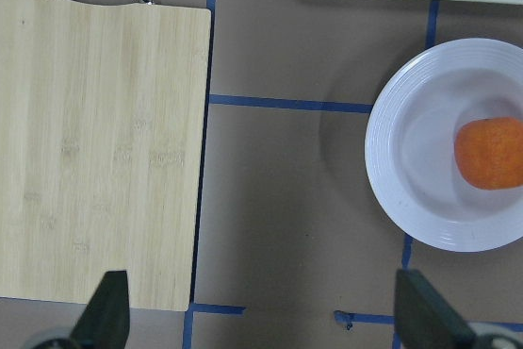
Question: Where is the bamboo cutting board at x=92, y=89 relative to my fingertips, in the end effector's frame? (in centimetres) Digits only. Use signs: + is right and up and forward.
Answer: [-15.4, 6.0, 31.0]

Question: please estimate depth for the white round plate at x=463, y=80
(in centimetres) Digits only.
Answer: 45.8

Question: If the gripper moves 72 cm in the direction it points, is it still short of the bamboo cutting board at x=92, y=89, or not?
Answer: no

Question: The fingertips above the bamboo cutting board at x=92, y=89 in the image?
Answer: no

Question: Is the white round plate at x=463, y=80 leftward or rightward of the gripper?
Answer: right

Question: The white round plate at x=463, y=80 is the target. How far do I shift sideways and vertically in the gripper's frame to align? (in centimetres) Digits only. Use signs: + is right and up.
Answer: [23.6, 6.9]

